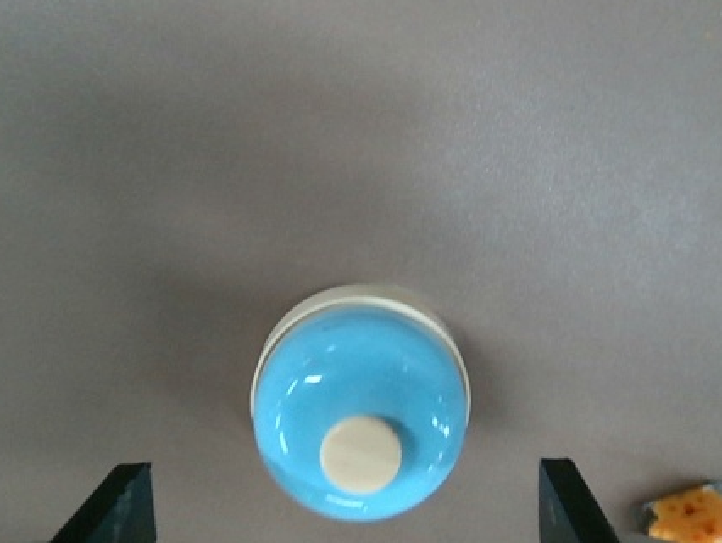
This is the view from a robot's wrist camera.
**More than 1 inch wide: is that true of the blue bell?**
yes

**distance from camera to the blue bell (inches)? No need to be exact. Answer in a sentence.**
It's about 6 inches away.

